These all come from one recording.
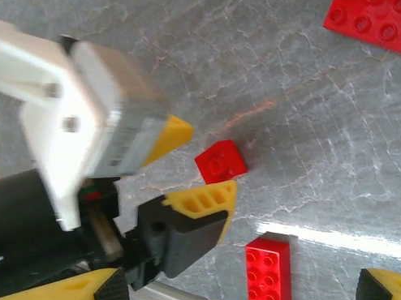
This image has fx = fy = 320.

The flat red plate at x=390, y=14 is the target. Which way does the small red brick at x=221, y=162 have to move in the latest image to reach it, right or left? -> Right
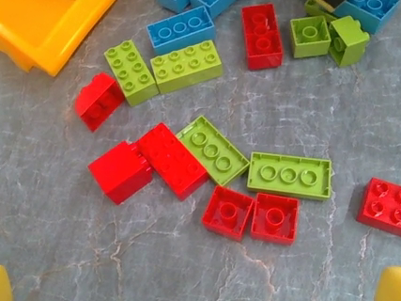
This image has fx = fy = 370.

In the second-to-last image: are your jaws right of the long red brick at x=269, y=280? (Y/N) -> N
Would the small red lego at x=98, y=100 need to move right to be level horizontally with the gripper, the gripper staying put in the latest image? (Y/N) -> Y
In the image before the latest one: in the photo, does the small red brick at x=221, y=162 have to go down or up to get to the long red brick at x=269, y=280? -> Down
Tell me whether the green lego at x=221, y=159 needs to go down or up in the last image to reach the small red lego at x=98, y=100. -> Up
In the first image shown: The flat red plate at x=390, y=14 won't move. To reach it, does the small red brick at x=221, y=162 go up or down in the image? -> Up
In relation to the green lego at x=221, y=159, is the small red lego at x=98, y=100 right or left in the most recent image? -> Left
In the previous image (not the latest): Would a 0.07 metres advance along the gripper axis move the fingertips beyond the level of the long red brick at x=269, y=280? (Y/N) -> N
